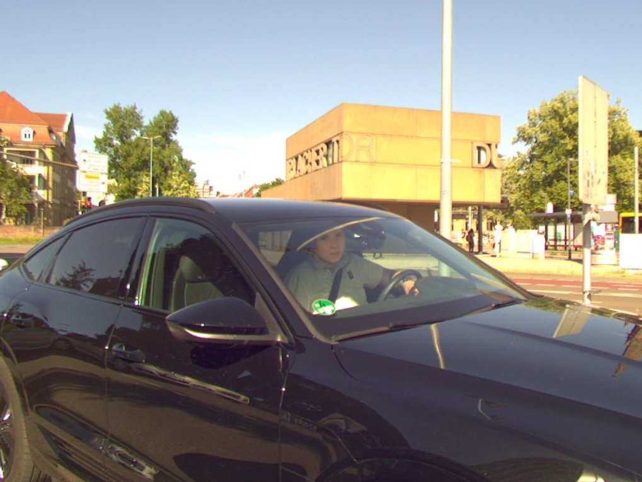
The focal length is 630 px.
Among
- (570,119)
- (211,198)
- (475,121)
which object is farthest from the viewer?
(570,119)

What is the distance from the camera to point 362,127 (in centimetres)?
3135

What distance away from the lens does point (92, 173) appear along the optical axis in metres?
39.9

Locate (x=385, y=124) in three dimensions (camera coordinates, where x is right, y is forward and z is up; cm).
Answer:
(332, 3169, 573)

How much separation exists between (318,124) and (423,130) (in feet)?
20.6

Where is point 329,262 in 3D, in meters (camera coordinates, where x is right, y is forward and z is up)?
(0.05, 3.37, -0.11)

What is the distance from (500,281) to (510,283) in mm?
82

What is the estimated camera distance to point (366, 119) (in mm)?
31437

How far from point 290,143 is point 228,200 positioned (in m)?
39.0

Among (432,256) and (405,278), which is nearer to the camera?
(432,256)

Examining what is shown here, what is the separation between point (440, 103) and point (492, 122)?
1000 inches

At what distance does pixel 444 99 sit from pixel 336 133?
22553mm

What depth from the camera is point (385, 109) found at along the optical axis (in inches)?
1245

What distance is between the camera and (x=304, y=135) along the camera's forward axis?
37.9m

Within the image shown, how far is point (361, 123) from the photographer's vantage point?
1234 inches

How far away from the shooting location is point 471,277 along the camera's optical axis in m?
2.97

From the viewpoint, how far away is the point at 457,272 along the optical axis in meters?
3.12

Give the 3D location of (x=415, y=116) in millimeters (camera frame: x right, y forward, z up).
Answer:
(4991, 32189, 6267)

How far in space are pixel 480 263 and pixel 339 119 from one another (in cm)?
2893

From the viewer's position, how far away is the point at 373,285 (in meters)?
3.65

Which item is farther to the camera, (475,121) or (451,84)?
(475,121)

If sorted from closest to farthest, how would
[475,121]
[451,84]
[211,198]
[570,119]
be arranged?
[211,198], [451,84], [475,121], [570,119]

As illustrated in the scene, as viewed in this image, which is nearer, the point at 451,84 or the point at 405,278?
the point at 405,278
